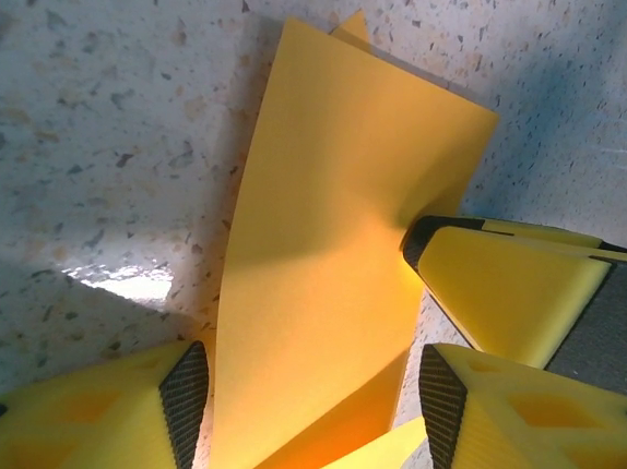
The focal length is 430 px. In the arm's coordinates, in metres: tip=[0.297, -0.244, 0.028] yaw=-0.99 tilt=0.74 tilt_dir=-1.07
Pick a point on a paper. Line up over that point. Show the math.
Paper: pixel (362, 146)
Spot straight below the gripper: (268, 322)
Gap right in the picture ≈ 0.030 m
Gap up in the picture ≈ 0.038 m
Picture right, in the arm's axes = (cos(yaw), sin(yaw)) = (cos(-0.99), sin(-0.99)) = (0.549, -0.836)
Picture up, in the arm's axes = (-sin(yaw), cos(yaw)) = (0.836, 0.549)
Move = gap right × picture right + gap up × picture up = 0.030 × (0.549, -0.836) + 0.038 × (0.836, 0.549) = (0.048, -0.004) m
Target = tip + move = (0.297, -0.244) + (0.048, -0.004) = (0.345, -0.248) m
Length of the move = √(0.048² + (-0.004)²) = 0.048 m
Lined up already (within 0.02 m)? 0.048 ≥ 0.02, so no
